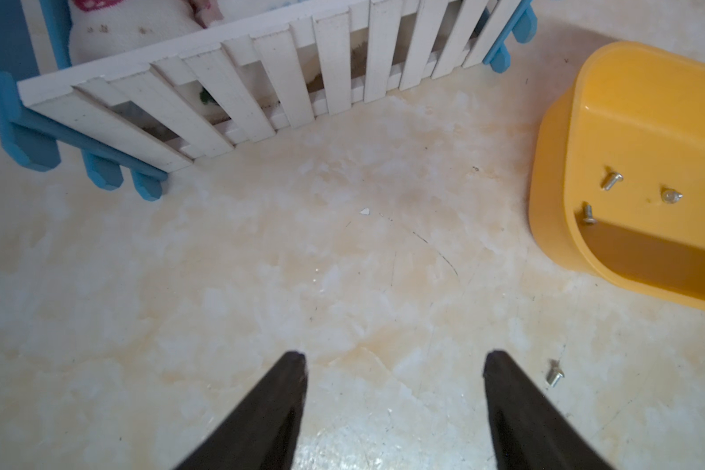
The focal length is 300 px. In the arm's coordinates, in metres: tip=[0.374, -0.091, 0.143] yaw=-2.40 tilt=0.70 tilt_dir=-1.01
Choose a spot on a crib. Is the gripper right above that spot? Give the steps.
Crib: at (64, 105)
Going straight down, the gripper lands at: (366, 313)
Offset right in the picture ≈ -0.140 m
Offset up in the picture ≈ 0.097 m
Picture right, in the arm's axes = (cos(yaw), sin(yaw)) = (cos(-2.40), sin(-2.40)) = (-0.737, -0.675)
Picture up, in the arm's axes = (-sin(yaw), cos(yaw)) = (0.675, -0.737)
Move = offset right × picture right + offset up × picture up = -0.140 × (-0.737, -0.675) + 0.097 × (0.675, -0.737) = (0.169, 0.023) m
Target = tip + move = (0.374, -0.091) + (0.169, 0.023) = (0.543, -0.068) m
Length of the move = √(0.169² + 0.023²) = 0.171 m
Lined up (within 0.02 m)? 0.171 ≥ 0.02, so no
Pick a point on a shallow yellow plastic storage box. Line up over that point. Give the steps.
Shallow yellow plastic storage box: at (702, 134)
Going straight down, the gripper lands at: (366, 313)
Offset right in the picture ≈ 0.305 m
Offset up in the picture ≈ 0.141 m
Picture right, in the arm's axes = (cos(yaw), sin(yaw)) = (cos(-2.40), sin(-2.40)) = (-0.737, -0.675)
Picture up, in the arm's axes = (-sin(yaw), cos(yaw)) = (0.675, -0.737)
Move = offset right × picture right + offset up × picture up = 0.305 × (-0.737, -0.675) + 0.141 × (0.675, -0.737) = (-0.130, -0.310) m
Target = tip + move = (0.374, -0.091) + (-0.130, -0.310) = (0.244, -0.401) m
Length of the move = √((-0.130)² + (-0.310)²) = 0.336 m
Lined up to begin with (within 0.02 m)? 0.336 ≥ 0.02, so no
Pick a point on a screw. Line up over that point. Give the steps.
Screw: at (616, 177)
Going straight down, the gripper lands at: (366, 313)
Offset right in the picture ≈ 0.211 m
Offset up in the picture ≈ 0.101 m
Picture right, in the arm's axes = (cos(yaw), sin(yaw)) = (cos(-2.40), sin(-2.40)) = (-0.737, -0.675)
Picture up, in the arm's axes = (-sin(yaw), cos(yaw)) = (0.675, -0.737)
Move = offset right × picture right + offset up × picture up = 0.211 × (-0.737, -0.675) + 0.101 × (0.675, -0.737) = (-0.087, -0.217) m
Target = tip + move = (0.374, -0.091) + (-0.087, -0.217) = (0.287, -0.308) m
Length of the move = √((-0.087)² + (-0.217)²) = 0.234 m
Lined up to begin with (within 0.02 m)? 0.234 ≥ 0.02, so no
